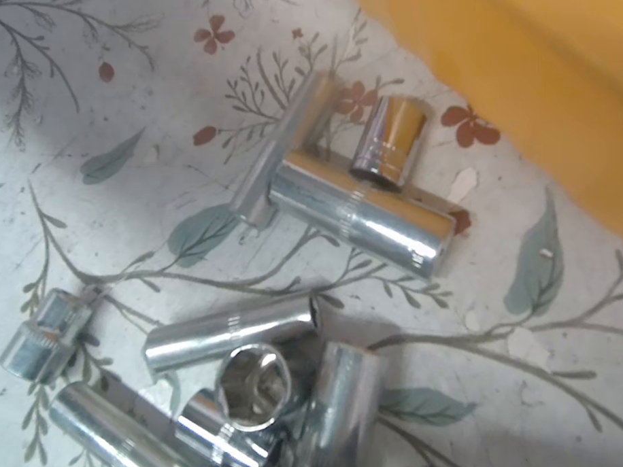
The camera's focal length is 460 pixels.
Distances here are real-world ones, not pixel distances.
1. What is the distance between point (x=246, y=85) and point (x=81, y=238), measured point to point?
I'd say 72 mm.
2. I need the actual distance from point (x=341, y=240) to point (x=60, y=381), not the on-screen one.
About 95 mm.
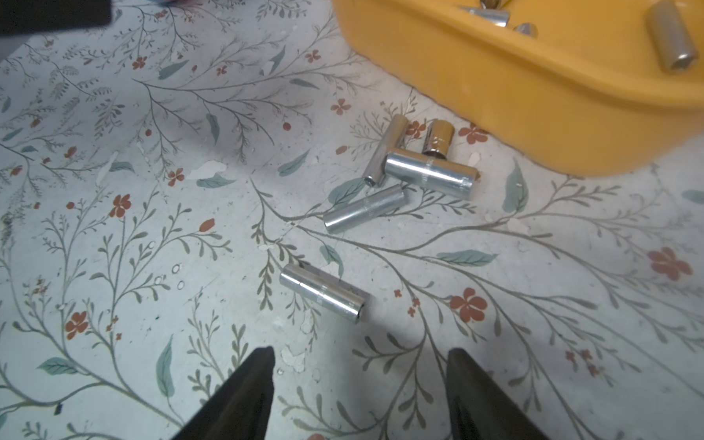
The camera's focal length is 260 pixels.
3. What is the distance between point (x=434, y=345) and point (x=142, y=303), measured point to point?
I'd say 175 mm.
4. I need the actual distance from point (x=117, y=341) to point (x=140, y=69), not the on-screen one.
About 249 mm.
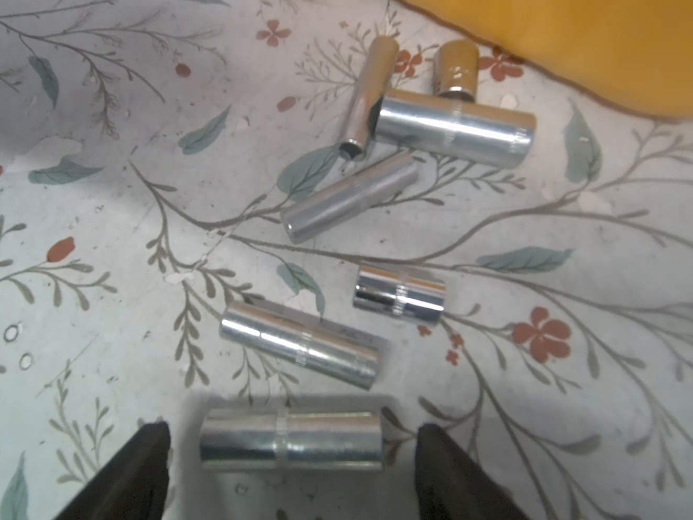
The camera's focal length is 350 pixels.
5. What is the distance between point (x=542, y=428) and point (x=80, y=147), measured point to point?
I'd say 187 mm.
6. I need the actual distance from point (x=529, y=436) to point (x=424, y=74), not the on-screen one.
About 122 mm.
